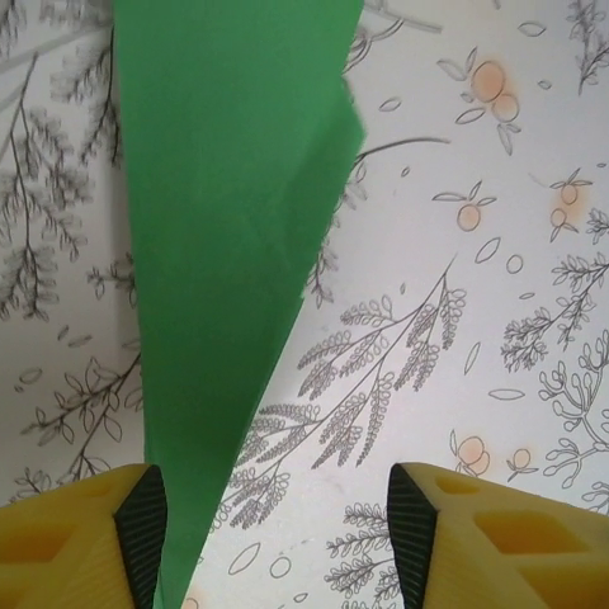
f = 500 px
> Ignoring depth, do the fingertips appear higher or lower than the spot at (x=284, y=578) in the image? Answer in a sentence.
The fingertips are higher in the image.
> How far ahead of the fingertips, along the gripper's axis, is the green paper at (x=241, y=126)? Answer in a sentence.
The approach depth from the fingertips to the green paper is about 0.069 metres.
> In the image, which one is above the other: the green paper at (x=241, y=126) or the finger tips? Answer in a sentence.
The green paper at (x=241, y=126) appears above the finger tips in the image.
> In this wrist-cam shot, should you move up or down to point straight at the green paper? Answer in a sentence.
In this camera frame, the fingers aim at the green paper once they move up.
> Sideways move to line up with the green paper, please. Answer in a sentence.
The side offset from the fingertips to the green paper works out to 0.009 metres left.
